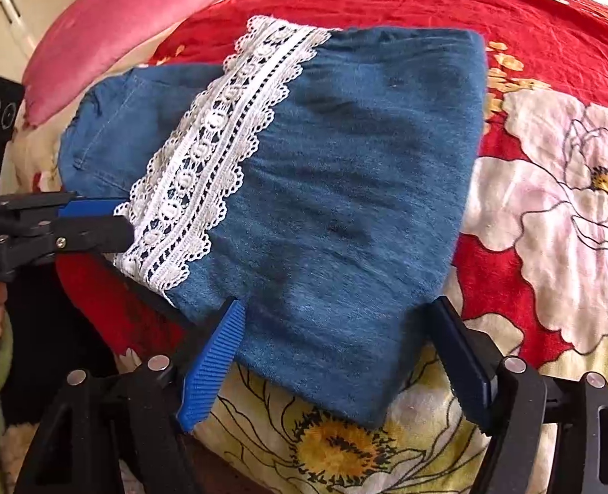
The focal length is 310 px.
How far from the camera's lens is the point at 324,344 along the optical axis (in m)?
0.105

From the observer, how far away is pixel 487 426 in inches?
2.36

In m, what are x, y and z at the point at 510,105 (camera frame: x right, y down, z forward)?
(0.113, -0.078, 0.130)

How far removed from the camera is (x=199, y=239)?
0.144 m

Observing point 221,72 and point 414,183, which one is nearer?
point 414,183

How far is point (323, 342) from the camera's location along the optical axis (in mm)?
106

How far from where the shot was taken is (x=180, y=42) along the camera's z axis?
1.162ft

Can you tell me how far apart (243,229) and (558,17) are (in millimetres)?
408

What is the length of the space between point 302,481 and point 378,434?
4.2 centimetres

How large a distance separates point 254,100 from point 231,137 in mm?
26

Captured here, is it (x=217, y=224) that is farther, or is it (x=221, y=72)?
(x=221, y=72)

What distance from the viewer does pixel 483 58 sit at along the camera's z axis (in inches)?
5.36

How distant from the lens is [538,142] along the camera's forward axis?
119 mm

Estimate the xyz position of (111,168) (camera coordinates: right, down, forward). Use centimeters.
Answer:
(-14.9, -5.6, 19.7)

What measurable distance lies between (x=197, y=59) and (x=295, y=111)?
23.8 cm

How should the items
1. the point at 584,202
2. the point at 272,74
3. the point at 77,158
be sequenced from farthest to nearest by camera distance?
1. the point at 77,158
2. the point at 272,74
3. the point at 584,202

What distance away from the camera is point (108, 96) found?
0.728ft

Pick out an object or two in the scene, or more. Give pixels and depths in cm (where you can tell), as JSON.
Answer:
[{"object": "red floral bedspread", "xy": [584, 186], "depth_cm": 10.4}, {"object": "lace hem", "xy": [215, 151]}, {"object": "pink pillow", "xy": [175, 2], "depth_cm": 51.7}]
